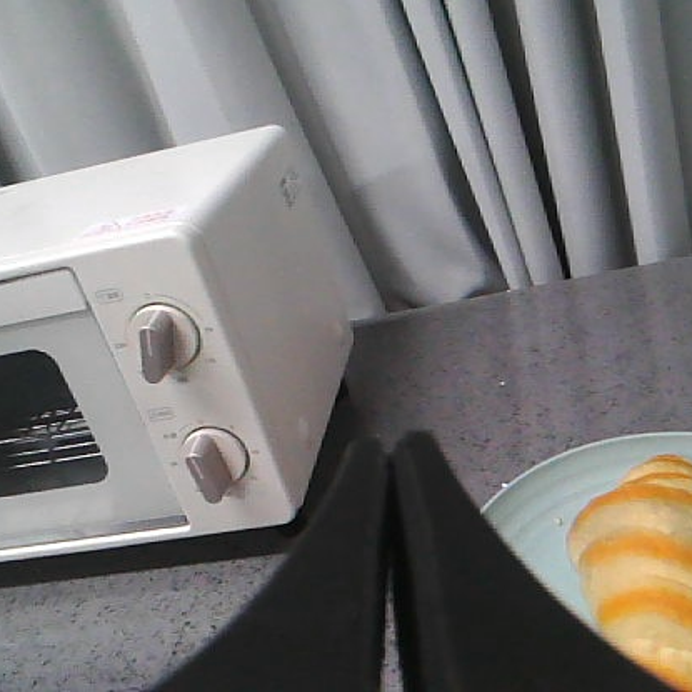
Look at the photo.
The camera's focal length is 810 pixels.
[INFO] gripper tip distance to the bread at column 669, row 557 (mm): 264
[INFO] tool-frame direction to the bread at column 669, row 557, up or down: down
